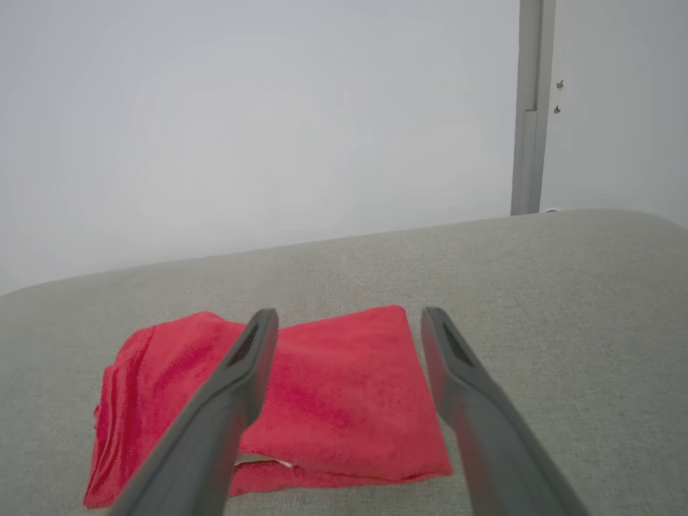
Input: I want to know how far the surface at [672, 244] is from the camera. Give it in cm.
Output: Its depth is about 35.6 centimeters.
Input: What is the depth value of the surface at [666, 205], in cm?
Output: 65.9 centimeters from the camera.
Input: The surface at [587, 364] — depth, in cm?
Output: Its depth is about 24.8 centimeters.
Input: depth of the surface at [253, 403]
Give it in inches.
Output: Around 3.3 inches.
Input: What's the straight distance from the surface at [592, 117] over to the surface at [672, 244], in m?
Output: Around 0.336 meters.
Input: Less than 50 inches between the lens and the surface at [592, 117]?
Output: Yes.
